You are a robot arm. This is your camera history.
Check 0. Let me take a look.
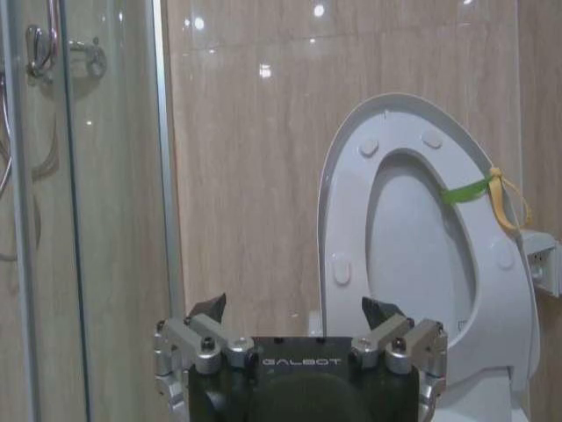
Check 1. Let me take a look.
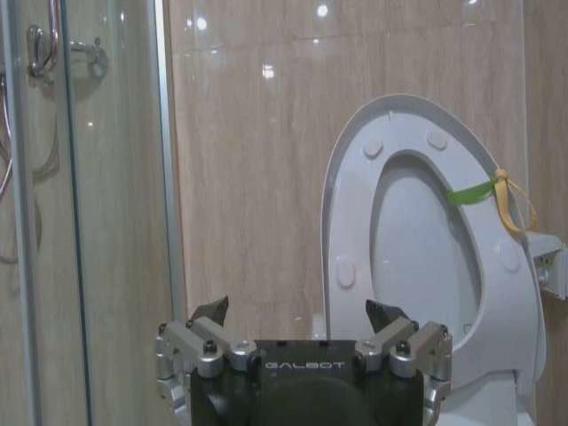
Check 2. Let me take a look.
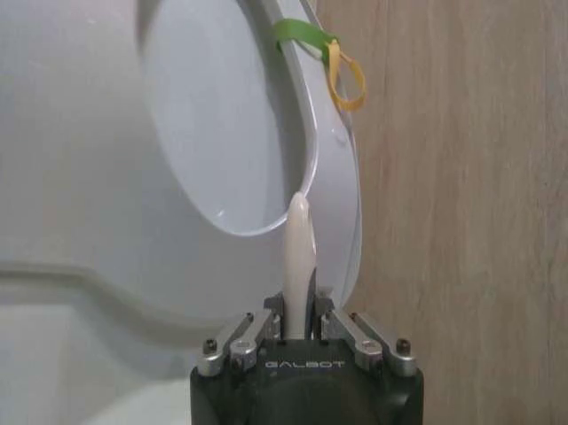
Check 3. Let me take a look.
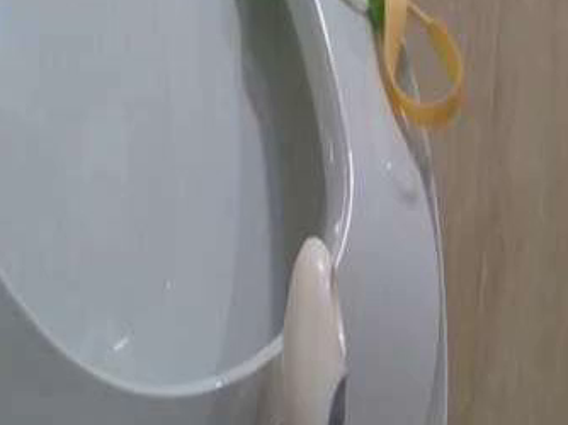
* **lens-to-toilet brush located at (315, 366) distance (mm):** 184
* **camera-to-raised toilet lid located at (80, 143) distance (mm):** 256
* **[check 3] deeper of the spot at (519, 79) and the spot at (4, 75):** spot at (519, 79)
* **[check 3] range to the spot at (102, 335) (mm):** 244
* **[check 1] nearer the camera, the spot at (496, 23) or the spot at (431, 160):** spot at (431, 160)
